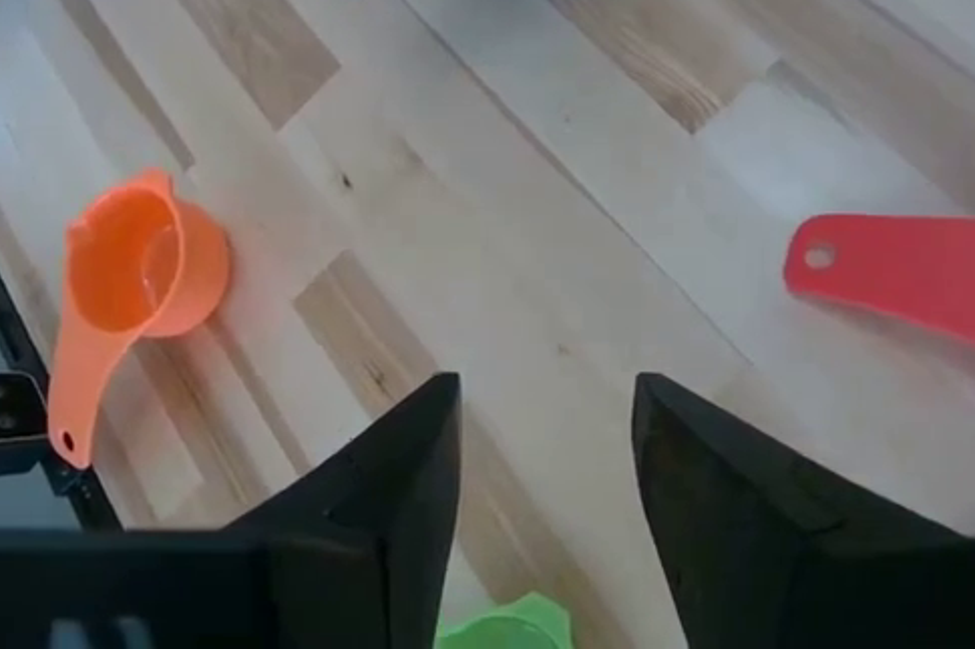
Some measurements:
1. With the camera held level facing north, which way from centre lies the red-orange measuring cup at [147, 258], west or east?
West
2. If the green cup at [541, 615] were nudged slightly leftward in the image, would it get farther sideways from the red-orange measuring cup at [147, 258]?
No
